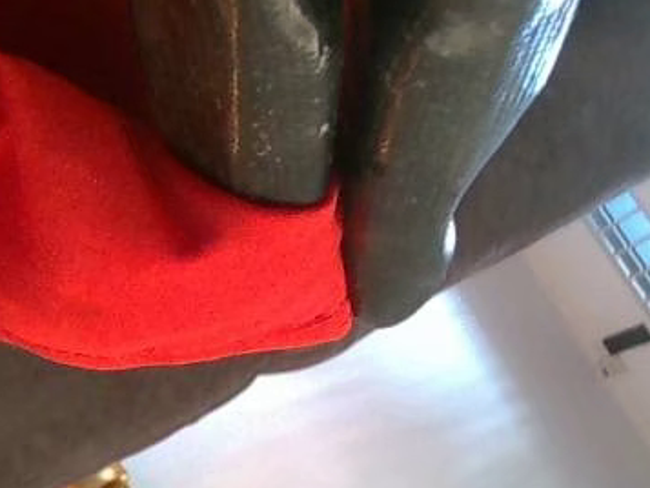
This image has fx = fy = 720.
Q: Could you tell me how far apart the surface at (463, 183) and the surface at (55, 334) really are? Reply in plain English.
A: I'd say 43 mm.
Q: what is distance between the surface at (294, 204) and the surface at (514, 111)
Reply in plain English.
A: Best guess: 21 mm.
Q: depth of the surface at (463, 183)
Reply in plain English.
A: The surface at (463, 183) sits about 70 mm away.
